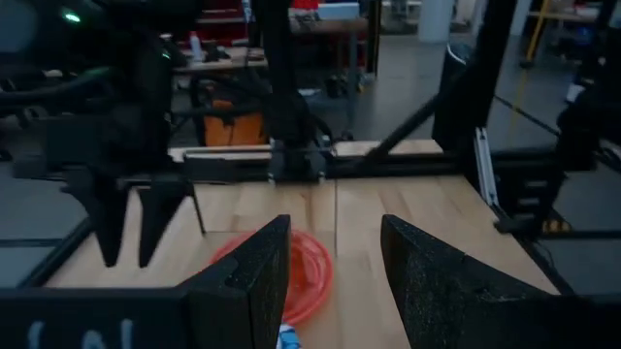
- deeper of the spot at pixel (372, 177) and the spot at pixel (273, 99): The spot at pixel (372, 177)
- deeper of the spot at pixel (79, 298) and the spot at pixel (474, 51): The spot at pixel (474, 51)
- deeper of the spot at pixel (232, 150) and the spot at pixel (17, 303): The spot at pixel (232, 150)
- viewer distance to the spot at pixel (372, 67): 4.272 m
- the spot at pixel (372, 177) to the spot at pixel (17, 303) dist: 0.672 m
